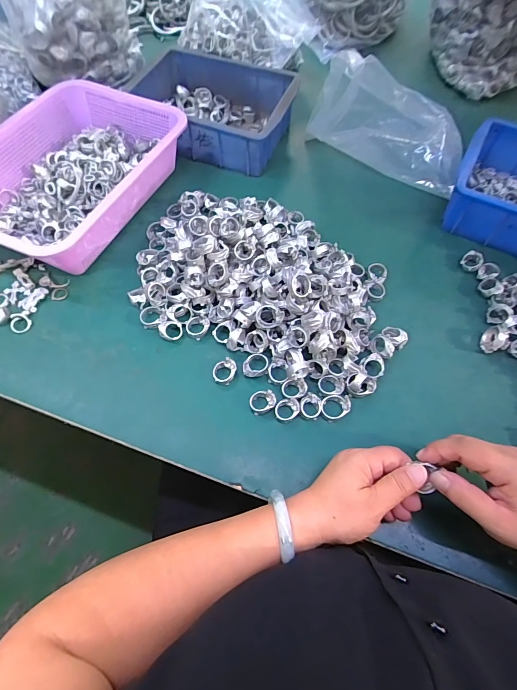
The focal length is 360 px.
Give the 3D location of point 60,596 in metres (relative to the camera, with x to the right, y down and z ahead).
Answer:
(-0.132, 0.168, 0.239)

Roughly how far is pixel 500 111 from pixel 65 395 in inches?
31.83

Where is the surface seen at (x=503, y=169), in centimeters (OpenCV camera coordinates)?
(36.6, -26.1, 53.3)

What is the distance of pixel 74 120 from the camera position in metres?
0.56

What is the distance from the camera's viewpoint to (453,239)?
0.51 meters

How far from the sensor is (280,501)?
0.30 m

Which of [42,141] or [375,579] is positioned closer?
[375,579]

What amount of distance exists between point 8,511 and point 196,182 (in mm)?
1022

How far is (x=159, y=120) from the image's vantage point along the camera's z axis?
521mm

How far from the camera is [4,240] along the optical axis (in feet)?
1.29

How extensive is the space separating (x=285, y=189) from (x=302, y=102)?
0.23 metres

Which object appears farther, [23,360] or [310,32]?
[310,32]

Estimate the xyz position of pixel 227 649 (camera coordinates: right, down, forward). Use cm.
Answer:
(-1.7, 16.3, 19.2)

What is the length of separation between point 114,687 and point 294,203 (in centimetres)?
55.9

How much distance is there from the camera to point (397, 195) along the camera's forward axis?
54.3cm

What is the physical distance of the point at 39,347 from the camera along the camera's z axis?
41.9 cm

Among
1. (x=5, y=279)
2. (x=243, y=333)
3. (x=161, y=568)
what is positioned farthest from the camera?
(x=5, y=279)

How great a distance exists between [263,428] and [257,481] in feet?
0.17

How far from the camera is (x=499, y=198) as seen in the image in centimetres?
49.1

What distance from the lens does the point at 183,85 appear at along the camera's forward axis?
62.9 centimetres

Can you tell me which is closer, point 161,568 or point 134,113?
point 161,568

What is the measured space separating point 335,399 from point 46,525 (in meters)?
0.99

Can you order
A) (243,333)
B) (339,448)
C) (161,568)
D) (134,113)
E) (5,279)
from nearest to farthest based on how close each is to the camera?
(161,568)
(339,448)
(243,333)
(5,279)
(134,113)
